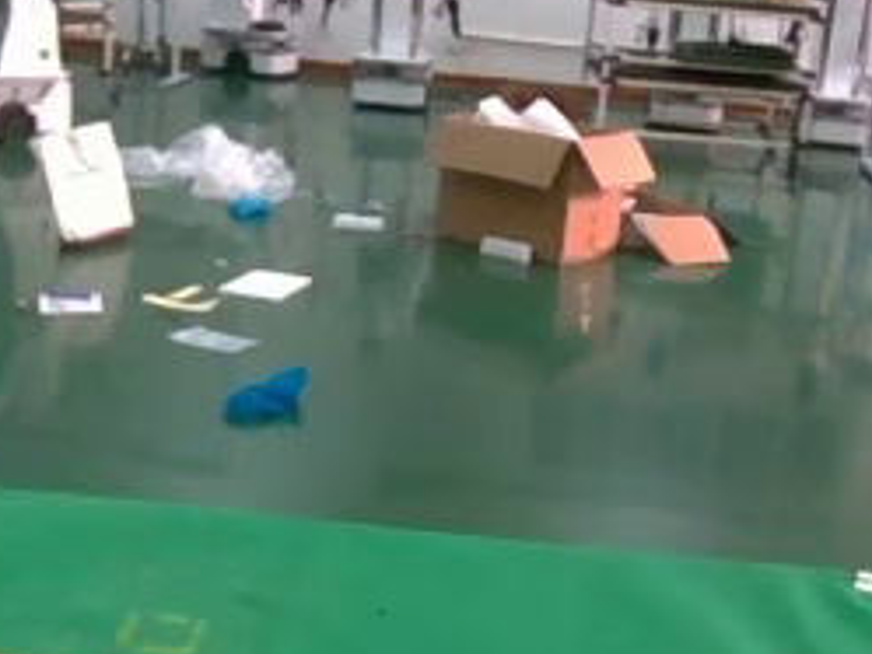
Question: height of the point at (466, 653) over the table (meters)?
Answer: It's 0.000 meters up.

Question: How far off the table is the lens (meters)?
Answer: The camera is at 0.330 meters.

